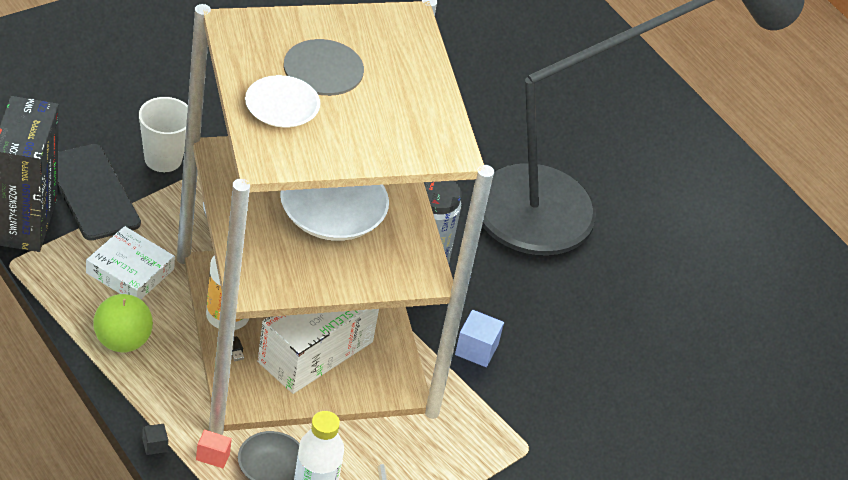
Question: What's the as-the-crow-flies distance from the phone @ <94, 193> to the box @ <28, 171>?
Answer: The distance of the phone @ <94, 193> from the box @ <28, 171> is about 0.6 feet.

Question: Not the pixel distance, the real one: how far is the bowl @ <337, 210> from the spot at <316, 67>?
Answer: The actual distance between the bowl @ <337, 210> and the spot at <316, 67> is close to 0.7 feet.

Question: Give the depth of the spot at <162, 336> relative to the camera.
Answer: The spot at <162, 336> appears at a camera distance of 8.2 feet.

Question: how far apart the spot at <77, 180> and the bottle @ <320, 449>
Answer: The actual distance between the spot at <77, 180> and the bottle @ <320, 449> is close to 2.0 feet.

Question: Estimate the real-world distance between the spot at <374, 85> and the spot at <162, 336>.
Answer: Straight-line distance, the spot at <374, 85> to the spot at <162, 336>: 1.5 feet.

Question: Does the spot at <316, 67> or the phone @ <94, 193> sit farther from the camera?
Answer: Of the spot at <316, 67> and the phone @ <94, 193>, the one sitting further away is the phone @ <94, 193>.

